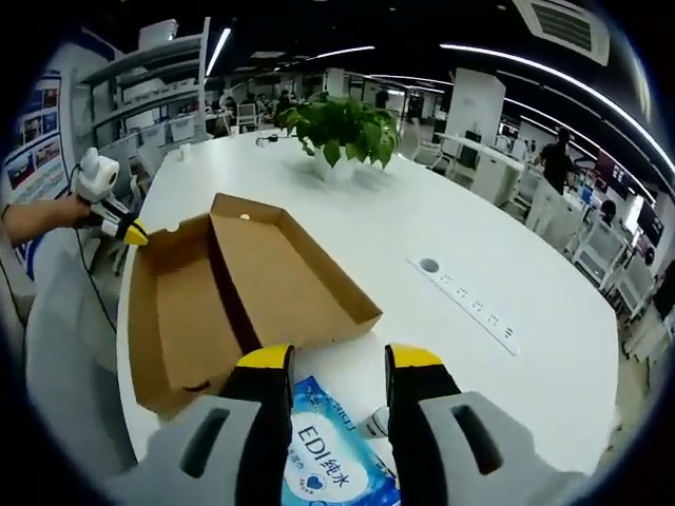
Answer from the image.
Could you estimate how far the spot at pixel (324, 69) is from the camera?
Somewhere near 482.6 cm.
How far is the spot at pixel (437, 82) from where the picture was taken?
Somewhere near 422.3 cm.
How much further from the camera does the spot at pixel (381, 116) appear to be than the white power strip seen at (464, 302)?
by 21.0 cm
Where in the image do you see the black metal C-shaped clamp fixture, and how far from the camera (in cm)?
I don't see the black metal C-shaped clamp fixture anywhere in the frame.
